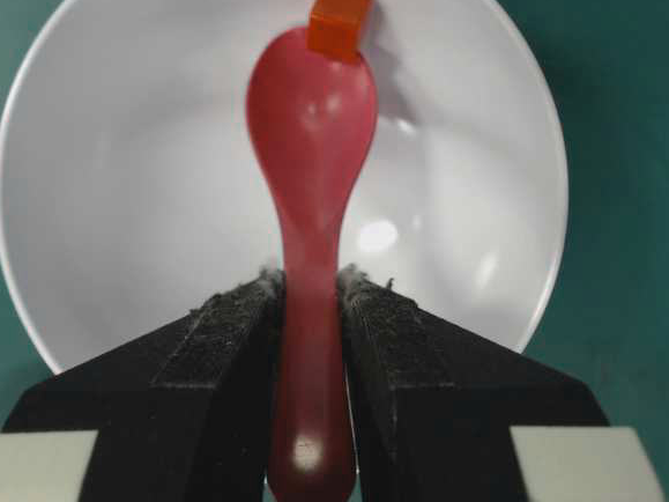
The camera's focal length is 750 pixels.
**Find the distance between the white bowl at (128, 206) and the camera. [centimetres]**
24.6

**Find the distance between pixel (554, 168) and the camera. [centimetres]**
19.9

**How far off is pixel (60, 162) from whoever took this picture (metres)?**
0.227

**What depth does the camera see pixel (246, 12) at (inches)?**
9.4

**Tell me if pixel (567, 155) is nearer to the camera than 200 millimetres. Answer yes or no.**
no

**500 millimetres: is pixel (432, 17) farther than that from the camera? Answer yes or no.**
no

